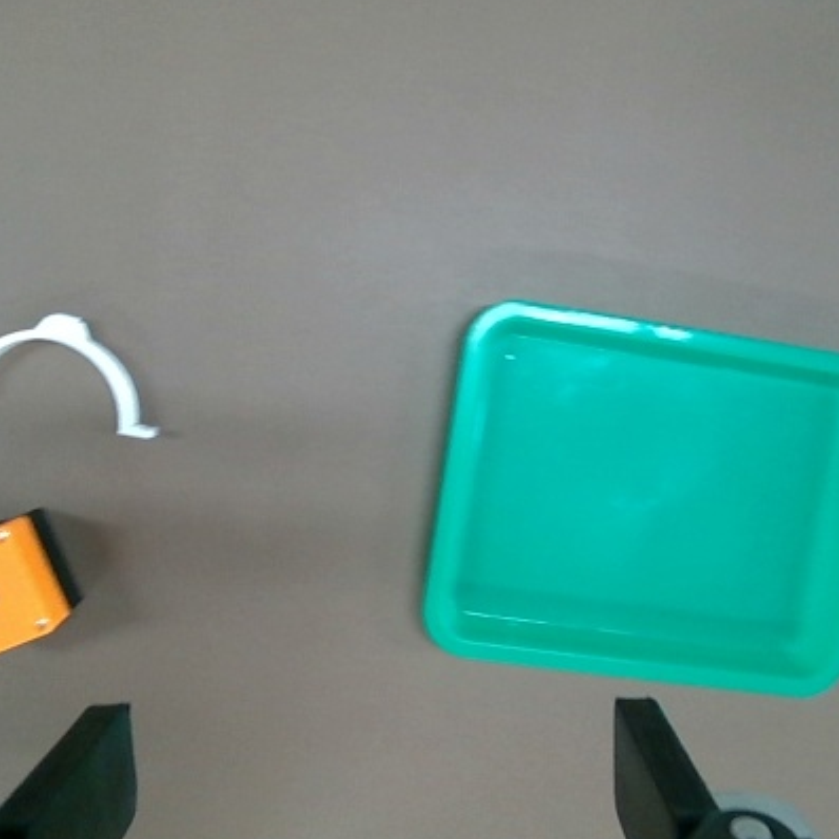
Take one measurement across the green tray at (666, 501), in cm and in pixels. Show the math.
True span ≈ 26.1 cm
Edge pixels: (632, 677), (689, 331)
Apparent span = sqrt((689 - 632)^2 + (677 - 331)^2) = 351 px
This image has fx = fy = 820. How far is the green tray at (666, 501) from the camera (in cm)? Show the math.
Distance = focal length * true span / apparent span = 820 * 26.1 / 351 = 61.0 cm
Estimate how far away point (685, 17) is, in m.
0.591
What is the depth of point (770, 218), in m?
0.611
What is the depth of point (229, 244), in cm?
58.4
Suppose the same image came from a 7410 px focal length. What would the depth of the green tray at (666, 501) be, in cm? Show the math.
Distance = focal length * true span / apparent span = 7410 * 26.1 / 351 = 551.0 cm
